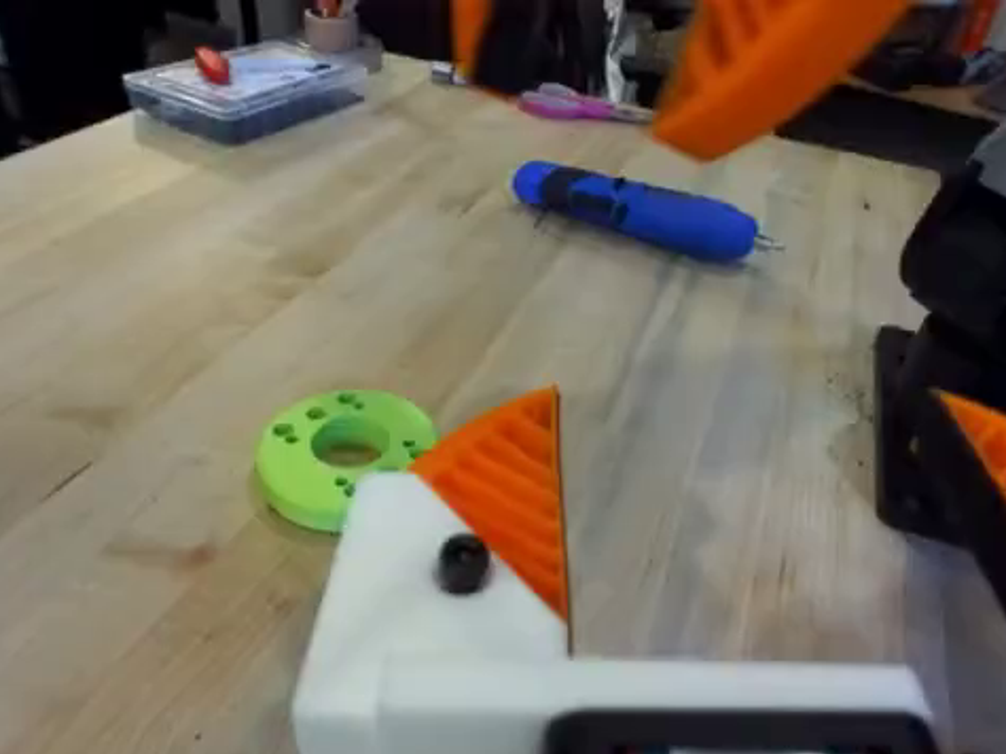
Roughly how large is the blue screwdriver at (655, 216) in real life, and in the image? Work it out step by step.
Physical size ≈ 20.8 cm
Opposite edges: (511, 180), (756, 241)
Size in the image = sqrt((756 - 511)^2 + (241 - 180)^2) = 252 px
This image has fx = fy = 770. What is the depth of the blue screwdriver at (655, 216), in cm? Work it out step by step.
Depth = focal length * physical size / size in the image = 770 * 20.8 / 252 = 63.6 cm
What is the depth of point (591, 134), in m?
0.83
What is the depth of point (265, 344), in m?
0.47
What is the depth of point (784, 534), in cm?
39.2
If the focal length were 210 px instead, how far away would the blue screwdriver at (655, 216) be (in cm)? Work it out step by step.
Depth = focal length * physical size / size in the image = 210 * 20.8 / 252 = 17.3 cm
